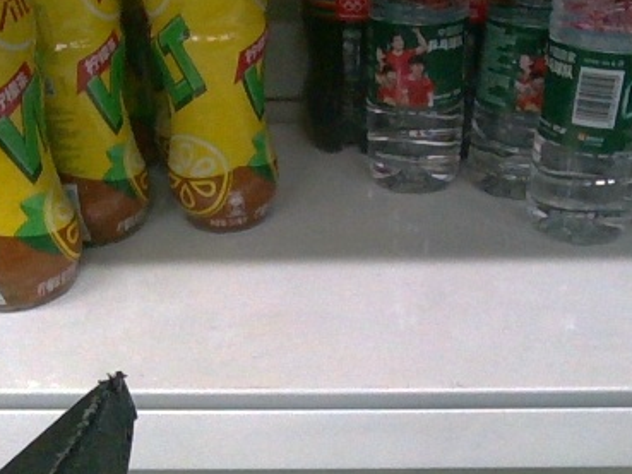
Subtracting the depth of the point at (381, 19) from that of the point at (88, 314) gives -6.3 cm.
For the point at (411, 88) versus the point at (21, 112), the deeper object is the point at (411, 88).
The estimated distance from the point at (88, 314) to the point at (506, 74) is 27.9 cm.
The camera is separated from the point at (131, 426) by 10.5 cm.
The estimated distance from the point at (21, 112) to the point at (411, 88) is 22.3 cm.
